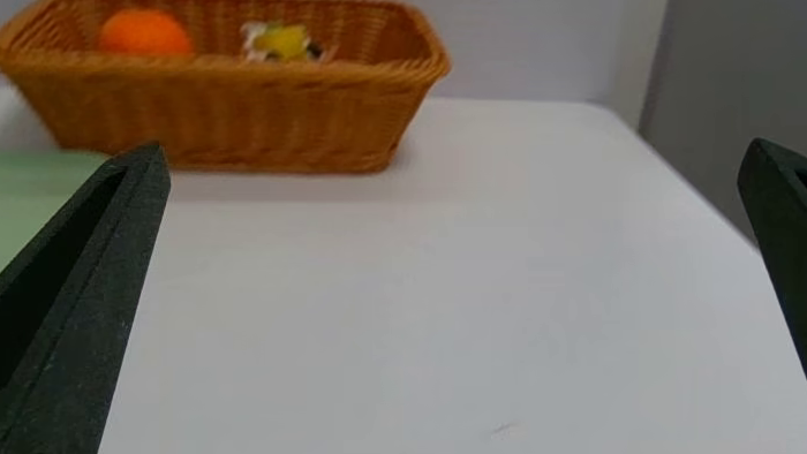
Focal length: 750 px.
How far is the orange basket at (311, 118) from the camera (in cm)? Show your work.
True span ≈ 25.2 cm
Edge pixels: (5, 74), (428, 89)
Span in pixels = sqrt((428 - 5)^2 + (89 - 74)^2) = 423 px
Depth = focal length * true span / span in pixels = 750 * 25.2 / 423 = 44.7 cm
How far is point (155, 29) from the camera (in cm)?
52.0
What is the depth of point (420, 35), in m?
0.531
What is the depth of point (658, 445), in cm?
30.8
